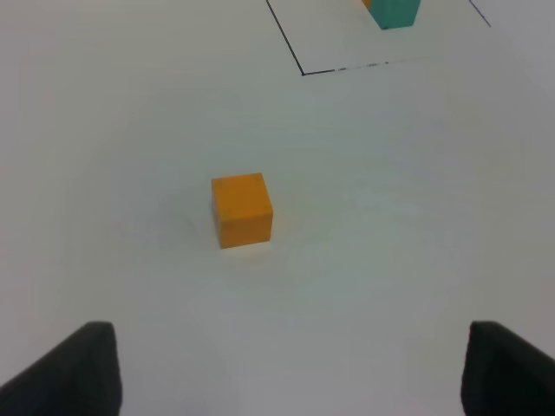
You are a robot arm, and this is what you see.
Is the orange cube at (241, 211) to the gripper's left or to its right?
left

Forward gap along the tool axis between gripper tips and the orange cube at (241, 211) in cm?
24.9

